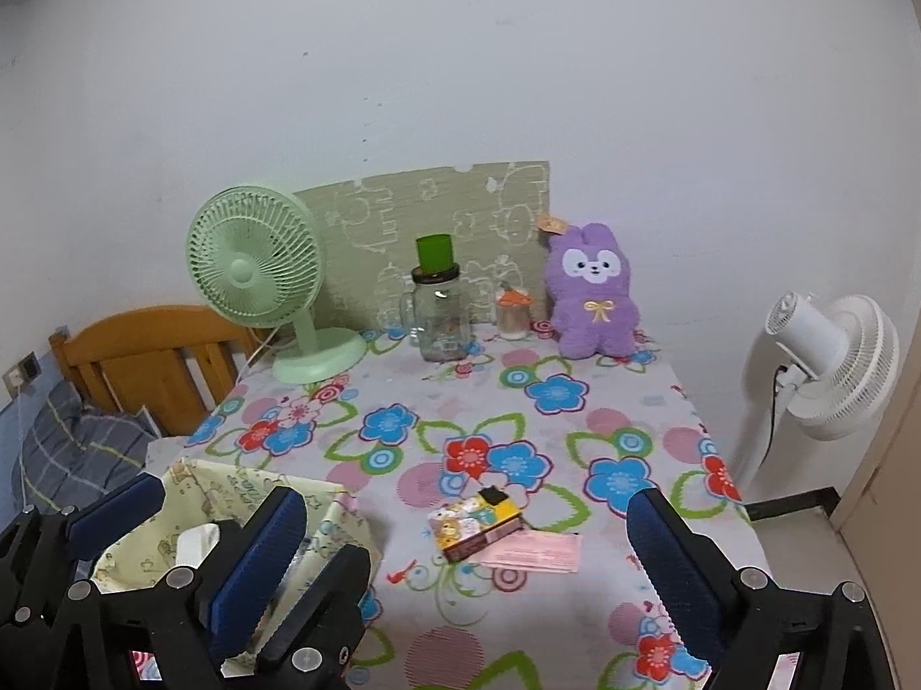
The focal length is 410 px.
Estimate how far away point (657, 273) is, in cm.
65.6
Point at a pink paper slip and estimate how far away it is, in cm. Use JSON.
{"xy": [541, 552], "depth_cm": 31.3}
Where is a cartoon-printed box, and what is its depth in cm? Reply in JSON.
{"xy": [475, 523], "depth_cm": 32.1}
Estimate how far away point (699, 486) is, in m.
0.35
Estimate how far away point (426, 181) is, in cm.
61.4
